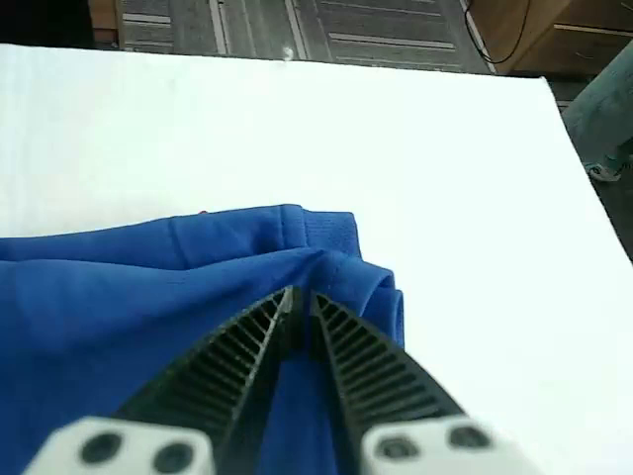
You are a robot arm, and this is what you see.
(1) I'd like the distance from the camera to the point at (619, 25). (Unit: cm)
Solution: The camera is 143.3cm from the point at (619, 25).
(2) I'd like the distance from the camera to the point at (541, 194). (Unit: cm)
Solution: The camera is 32.1cm from the point at (541, 194).
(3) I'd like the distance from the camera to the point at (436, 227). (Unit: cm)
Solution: The camera is 28.1cm from the point at (436, 227).
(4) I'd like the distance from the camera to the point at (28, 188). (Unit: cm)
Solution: The camera is 21.7cm from the point at (28, 188).
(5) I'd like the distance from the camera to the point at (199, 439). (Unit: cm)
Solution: The camera is 7.3cm from the point at (199, 439).
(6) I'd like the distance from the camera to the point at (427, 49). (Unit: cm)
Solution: The camera is 151.1cm from the point at (427, 49).
